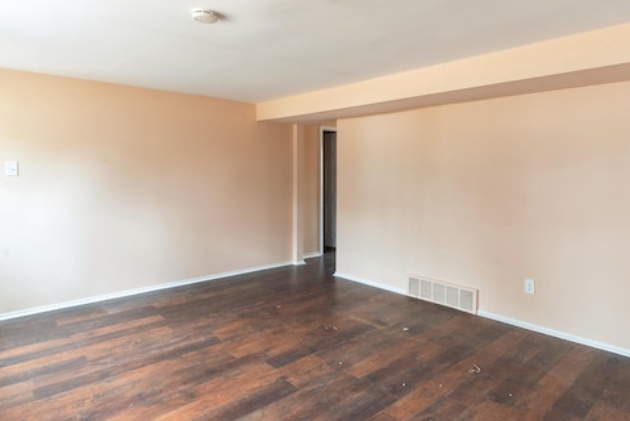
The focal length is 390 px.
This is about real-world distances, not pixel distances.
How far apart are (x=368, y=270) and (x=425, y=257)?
838 mm

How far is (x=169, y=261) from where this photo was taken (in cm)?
450

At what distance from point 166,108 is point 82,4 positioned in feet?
7.66

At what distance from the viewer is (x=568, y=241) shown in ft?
10.0

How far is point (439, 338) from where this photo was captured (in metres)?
3.15

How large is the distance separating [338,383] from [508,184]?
2199 millimetres

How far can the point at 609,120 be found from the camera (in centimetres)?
276

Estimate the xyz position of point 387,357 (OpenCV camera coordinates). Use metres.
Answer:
(0.52, 1.05, 2.84)

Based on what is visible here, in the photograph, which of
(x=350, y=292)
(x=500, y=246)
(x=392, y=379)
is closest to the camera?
(x=392, y=379)

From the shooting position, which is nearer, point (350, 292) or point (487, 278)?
point (487, 278)

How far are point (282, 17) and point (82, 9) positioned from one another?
107 cm

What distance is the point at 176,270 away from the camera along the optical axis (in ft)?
15.0

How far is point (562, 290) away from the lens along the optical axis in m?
3.12

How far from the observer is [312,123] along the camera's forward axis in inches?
217

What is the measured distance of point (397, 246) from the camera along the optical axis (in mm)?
4334

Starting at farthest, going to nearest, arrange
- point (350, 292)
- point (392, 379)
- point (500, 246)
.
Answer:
point (350, 292) > point (500, 246) > point (392, 379)

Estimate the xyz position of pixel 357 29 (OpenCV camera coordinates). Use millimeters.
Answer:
(257, -1097, 2276)

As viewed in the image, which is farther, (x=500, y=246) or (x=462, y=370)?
(x=500, y=246)

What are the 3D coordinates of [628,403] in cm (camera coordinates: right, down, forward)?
(181, 111, 226)

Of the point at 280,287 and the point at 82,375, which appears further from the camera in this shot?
the point at 280,287

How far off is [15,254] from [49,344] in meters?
1.04

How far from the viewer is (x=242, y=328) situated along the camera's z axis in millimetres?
3386

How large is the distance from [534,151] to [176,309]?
139 inches
